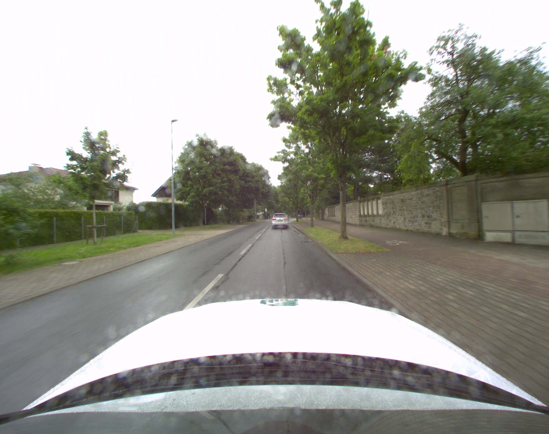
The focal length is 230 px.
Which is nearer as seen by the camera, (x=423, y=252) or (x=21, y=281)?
(x=21, y=281)

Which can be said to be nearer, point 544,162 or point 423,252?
point 423,252

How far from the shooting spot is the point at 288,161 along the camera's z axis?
21.1m

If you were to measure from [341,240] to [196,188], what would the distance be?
17.3m

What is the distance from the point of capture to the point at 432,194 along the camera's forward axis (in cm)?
1098

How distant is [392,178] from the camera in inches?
1124

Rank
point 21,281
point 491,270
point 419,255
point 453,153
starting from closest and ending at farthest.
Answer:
point 491,270
point 21,281
point 419,255
point 453,153

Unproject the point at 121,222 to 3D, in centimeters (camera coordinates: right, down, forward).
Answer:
(-1285, 42, 1962)

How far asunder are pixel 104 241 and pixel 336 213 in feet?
80.6

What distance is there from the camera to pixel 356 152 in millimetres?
10495

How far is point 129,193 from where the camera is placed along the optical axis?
35.5 m

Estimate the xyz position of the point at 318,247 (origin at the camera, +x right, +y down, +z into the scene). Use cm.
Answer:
(207, 139, 1091)

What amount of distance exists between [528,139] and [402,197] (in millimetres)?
6616

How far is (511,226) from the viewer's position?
25.7 ft

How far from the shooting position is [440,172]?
13.7 m

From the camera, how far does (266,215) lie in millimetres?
78152

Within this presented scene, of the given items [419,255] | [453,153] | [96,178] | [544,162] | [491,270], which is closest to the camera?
[491,270]

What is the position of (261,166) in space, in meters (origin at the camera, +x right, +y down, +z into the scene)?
(-2.94, -11.60, 53.67)

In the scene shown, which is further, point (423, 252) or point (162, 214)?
point (162, 214)

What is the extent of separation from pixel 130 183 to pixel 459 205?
16403 millimetres

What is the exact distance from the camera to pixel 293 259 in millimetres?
7895

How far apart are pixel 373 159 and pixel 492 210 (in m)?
17.7

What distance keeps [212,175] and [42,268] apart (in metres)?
18.8
